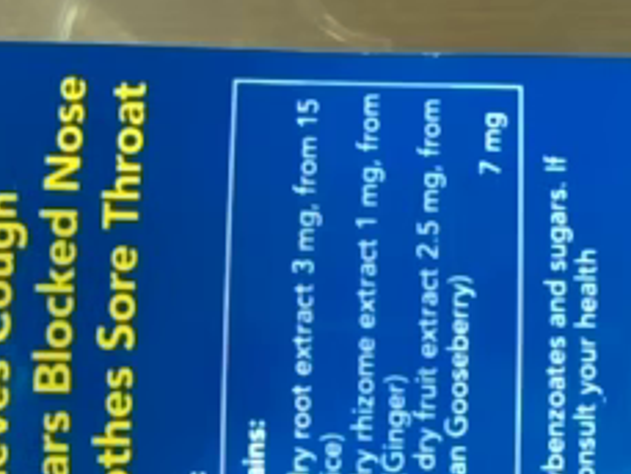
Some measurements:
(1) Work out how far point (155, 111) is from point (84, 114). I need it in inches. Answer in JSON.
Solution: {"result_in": 0.2}
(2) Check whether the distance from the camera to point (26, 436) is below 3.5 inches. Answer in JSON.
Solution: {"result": true}
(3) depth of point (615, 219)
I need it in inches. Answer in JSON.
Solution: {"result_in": 2.7}
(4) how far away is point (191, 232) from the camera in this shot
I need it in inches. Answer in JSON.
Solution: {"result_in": 2.8}
